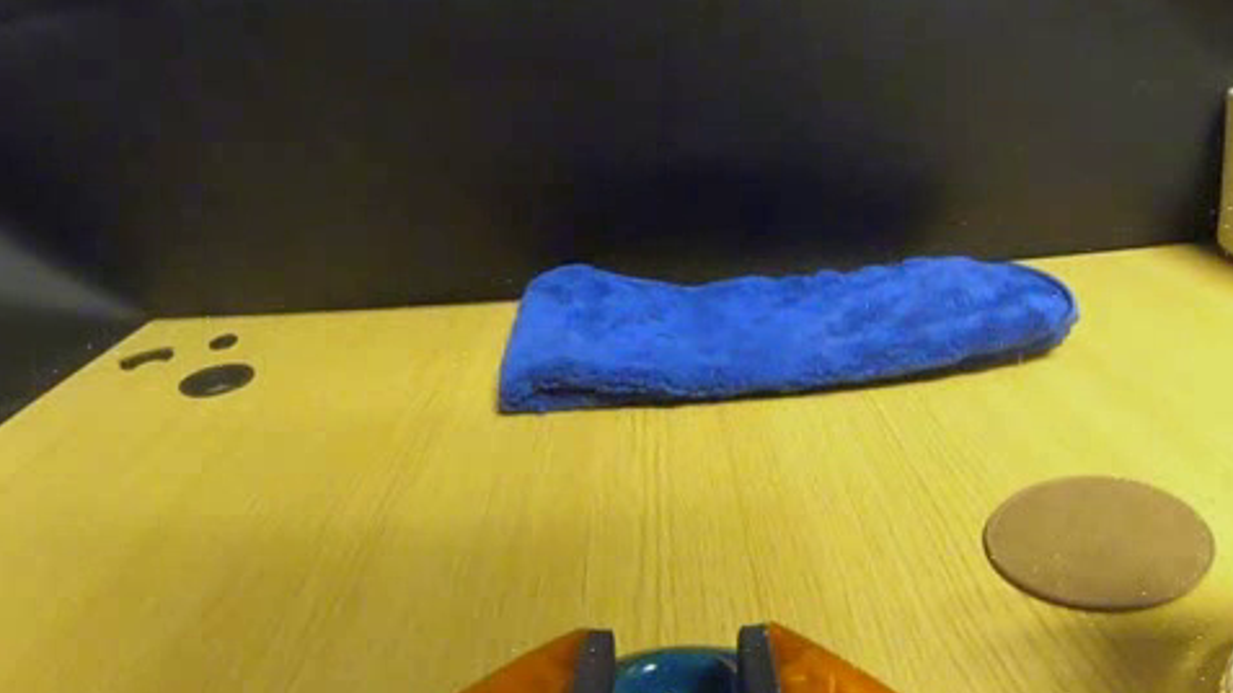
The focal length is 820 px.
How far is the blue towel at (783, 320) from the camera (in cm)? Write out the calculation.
Actual span ≈ 33.1 cm
Edge pixels: (510, 341), (1070, 299)
Span in the image = √((1070 − 510)² + (341 − 299)²) = 562 px
Distance from the camera = focal length × actual span ÷ span in the image = 820 × 33.1 ÷ 562 = 48.3 cm
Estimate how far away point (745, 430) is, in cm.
39.8
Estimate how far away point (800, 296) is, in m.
0.546
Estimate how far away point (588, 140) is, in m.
0.533
